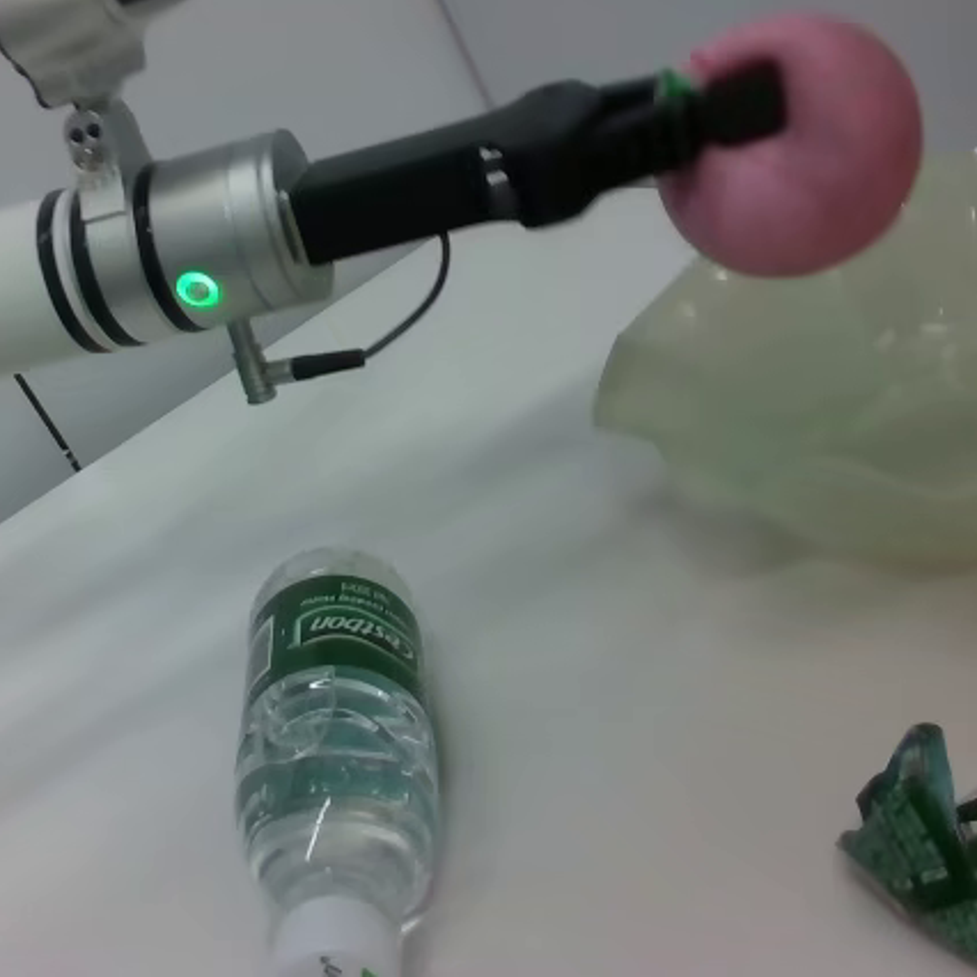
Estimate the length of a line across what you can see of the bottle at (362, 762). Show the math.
Real span ≈ 5.7 cm
Endpoints: (237, 762), (436, 762)
Span in pixels = 436 − 237 = 199 px
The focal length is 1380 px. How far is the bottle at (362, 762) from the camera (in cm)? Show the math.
Distance = focal length × real span ÷ span in pixels = 1380 × 5.7 ÷ 199 = 39.5 cm
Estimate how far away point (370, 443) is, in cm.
68.6
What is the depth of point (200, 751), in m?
0.520
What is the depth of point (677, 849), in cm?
36.7
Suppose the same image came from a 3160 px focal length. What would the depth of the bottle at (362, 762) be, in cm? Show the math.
Distance = focal length × real span ÷ span in pixels = 3160 × 5.7 ÷ 199 = 90.5 cm
